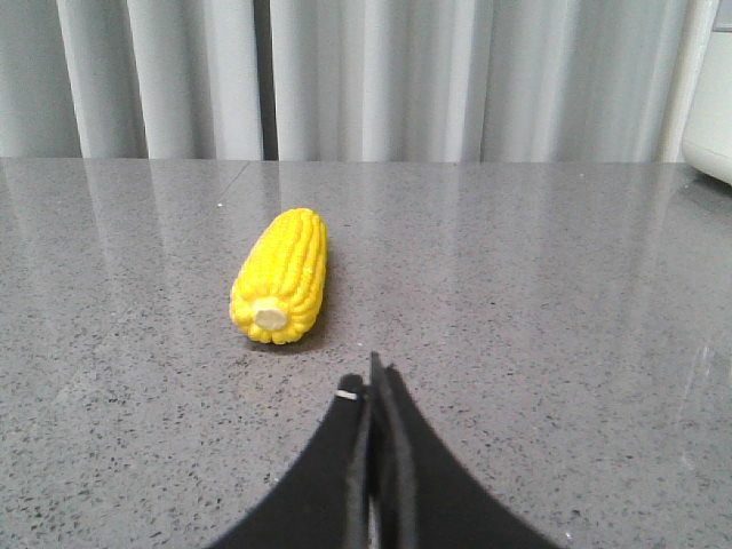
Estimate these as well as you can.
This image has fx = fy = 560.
Measured along the approach axis, the fingertips are short of the corn by 18.2 centimetres.
To line up with the corn, the gripper must shift left.
